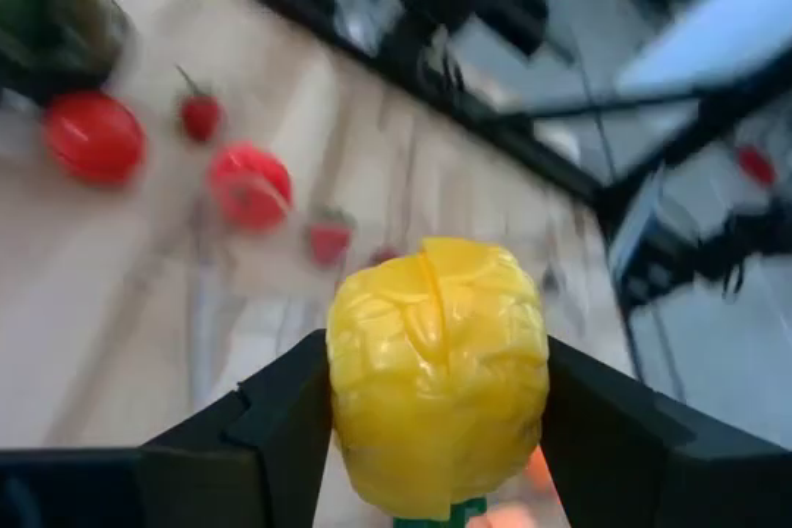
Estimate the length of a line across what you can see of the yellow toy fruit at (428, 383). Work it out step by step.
True size ≈ 4.0 cm
Endpoints: (331, 391), (548, 374)
Size in the image = sqrt((548 - 331)^2 + (391 - 374)^2) = 218 px
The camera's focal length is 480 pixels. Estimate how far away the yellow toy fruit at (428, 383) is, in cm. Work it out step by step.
Distance from the camera = focal length * true size / size in the image = 480 * 4.0 / 218 = 8.8 cm
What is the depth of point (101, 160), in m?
0.284
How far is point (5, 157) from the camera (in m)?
0.284
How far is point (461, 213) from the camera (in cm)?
50.9
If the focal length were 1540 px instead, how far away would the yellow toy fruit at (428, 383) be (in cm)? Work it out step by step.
Distance from the camera = focal length * true size / size in the image = 1540 * 4.0 / 218 = 28.3 cm
